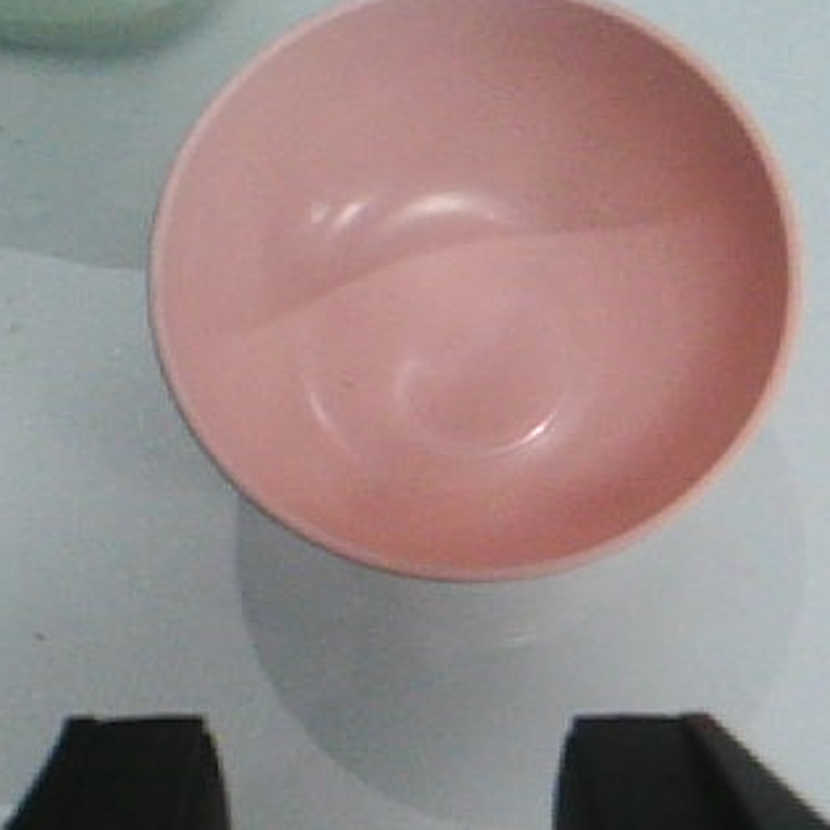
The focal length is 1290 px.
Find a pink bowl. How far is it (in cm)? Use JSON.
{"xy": [476, 292], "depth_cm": 31.7}
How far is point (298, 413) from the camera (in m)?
0.301
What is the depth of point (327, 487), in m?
0.289
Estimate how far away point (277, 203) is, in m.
0.300
